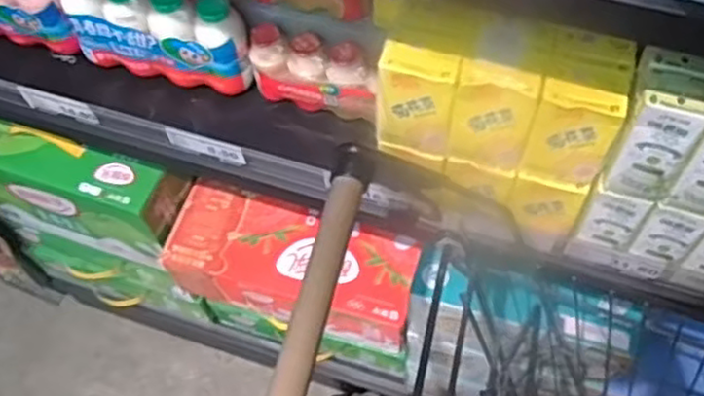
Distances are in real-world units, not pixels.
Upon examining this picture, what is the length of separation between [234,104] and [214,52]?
83mm

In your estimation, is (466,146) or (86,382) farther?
(86,382)

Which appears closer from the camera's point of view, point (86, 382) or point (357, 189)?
point (357, 189)

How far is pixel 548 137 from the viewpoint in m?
0.573

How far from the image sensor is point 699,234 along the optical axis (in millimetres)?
603

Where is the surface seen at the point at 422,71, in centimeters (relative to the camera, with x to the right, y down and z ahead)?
(5.6, -10.1, 55.6)

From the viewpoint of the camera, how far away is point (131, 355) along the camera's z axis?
4.606ft

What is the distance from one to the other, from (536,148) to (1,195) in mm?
806

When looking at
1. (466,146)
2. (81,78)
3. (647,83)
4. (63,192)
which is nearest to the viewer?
(647,83)

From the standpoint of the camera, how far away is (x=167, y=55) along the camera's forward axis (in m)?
0.769

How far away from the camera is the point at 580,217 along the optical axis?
2.118ft

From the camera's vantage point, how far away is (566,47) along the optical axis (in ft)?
1.804

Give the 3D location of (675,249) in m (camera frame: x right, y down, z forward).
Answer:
(0.295, 0.047, 0.634)

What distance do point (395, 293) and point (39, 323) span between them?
0.862 meters

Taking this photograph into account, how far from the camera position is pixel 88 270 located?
119.6cm

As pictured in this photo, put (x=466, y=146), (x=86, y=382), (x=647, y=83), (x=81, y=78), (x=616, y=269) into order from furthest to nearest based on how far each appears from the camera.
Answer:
(x=86, y=382) > (x=81, y=78) > (x=616, y=269) > (x=466, y=146) > (x=647, y=83)

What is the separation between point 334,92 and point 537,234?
0.258 meters

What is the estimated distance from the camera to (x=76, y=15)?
75.2 cm

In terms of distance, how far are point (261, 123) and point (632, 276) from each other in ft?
1.409

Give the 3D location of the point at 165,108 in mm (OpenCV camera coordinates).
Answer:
(-218, -104, 814)

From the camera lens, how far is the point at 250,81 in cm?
79.6

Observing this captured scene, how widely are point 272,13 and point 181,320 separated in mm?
707

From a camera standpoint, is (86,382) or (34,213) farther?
(86,382)
